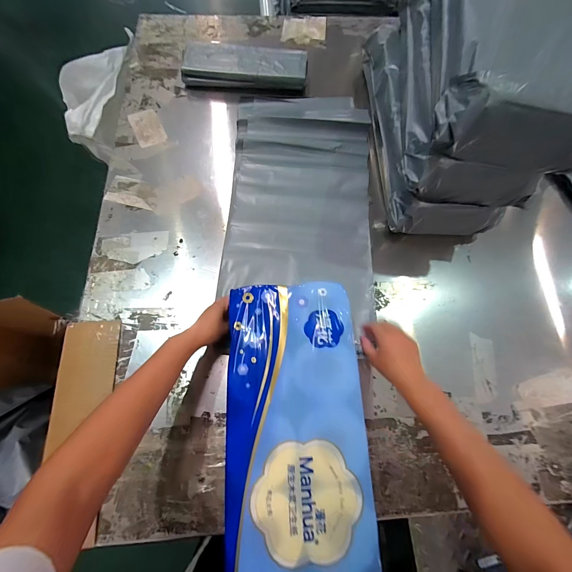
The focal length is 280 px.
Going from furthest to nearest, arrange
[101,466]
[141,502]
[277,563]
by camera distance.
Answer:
1. [141,502]
2. [277,563]
3. [101,466]

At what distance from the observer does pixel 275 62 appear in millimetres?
775

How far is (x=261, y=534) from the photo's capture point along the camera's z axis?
0.364m

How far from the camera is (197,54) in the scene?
2.552 feet

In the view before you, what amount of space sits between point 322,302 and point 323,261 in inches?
6.80

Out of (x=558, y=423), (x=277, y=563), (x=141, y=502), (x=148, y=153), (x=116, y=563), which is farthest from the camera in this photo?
(x=116, y=563)

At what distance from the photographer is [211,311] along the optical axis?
48.8 cm

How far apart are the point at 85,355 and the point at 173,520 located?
32.8cm

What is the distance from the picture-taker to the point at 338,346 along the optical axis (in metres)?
0.449

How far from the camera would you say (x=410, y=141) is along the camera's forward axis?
1.753 feet

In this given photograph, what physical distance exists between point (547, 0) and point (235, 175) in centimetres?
63.8

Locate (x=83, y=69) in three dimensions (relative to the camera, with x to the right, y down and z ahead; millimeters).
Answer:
(-694, -743, 944)

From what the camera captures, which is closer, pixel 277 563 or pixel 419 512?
pixel 277 563

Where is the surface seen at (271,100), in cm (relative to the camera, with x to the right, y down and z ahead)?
(-4.1, -53.6, 79.4)

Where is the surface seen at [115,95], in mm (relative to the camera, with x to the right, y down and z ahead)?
(-554, -621, 895)

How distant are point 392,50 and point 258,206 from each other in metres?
0.552

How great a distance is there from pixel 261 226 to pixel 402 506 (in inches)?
23.91

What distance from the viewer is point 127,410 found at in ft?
1.156

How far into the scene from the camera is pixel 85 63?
942 mm

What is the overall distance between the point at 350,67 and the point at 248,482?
115.0cm

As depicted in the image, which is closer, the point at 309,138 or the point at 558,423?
the point at 558,423

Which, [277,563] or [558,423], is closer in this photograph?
[277,563]

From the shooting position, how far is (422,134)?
0.510 metres
